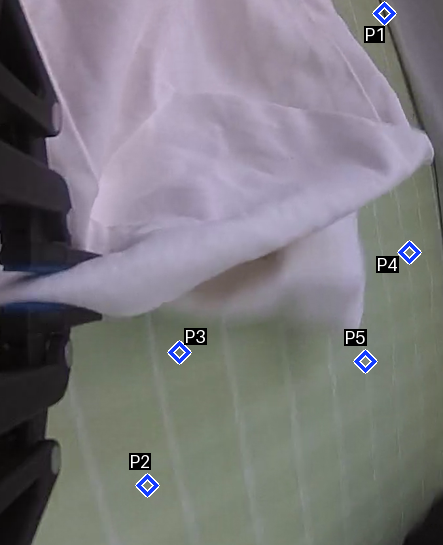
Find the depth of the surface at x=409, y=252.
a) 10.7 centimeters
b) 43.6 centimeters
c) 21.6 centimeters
b) 43.6 centimeters
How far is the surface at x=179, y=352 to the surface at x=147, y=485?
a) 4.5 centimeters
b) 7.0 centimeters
b) 7.0 centimeters
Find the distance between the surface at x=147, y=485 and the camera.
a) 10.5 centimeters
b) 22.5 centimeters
b) 22.5 centimeters
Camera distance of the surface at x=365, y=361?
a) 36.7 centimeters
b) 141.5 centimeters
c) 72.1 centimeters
a) 36.7 centimeters
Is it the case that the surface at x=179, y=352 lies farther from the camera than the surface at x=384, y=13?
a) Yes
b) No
b) No
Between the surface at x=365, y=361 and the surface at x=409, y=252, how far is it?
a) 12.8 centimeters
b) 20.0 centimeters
a) 12.8 centimeters
